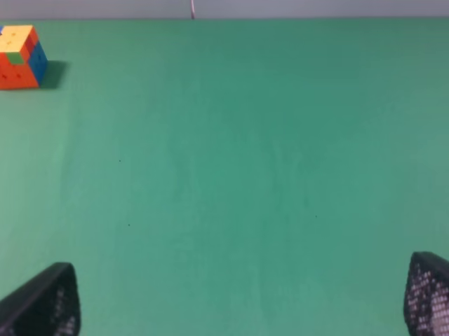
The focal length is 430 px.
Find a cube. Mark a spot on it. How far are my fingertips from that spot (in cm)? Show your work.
Where the fingertips would meet: pixel (234, 274), depth ~ 12.0 cm
Cube: pixel (24, 61), depth ~ 52.5 cm
Ahead = object depth - fingertip depth = 52.5 - 12.0 = 40.5 cm
Right of the fingertips ~ -24.8 cm
Down from the fingertips ~ -16.1 cm
Total distance = sqrt(ahead**2 + right**2 + down**2) = sqrt(40.5**2 + (-24.8)**2 + (-16.1)**2) = 50.1 cm
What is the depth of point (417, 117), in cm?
52.5
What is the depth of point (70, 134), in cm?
50.8
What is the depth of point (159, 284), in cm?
38.3
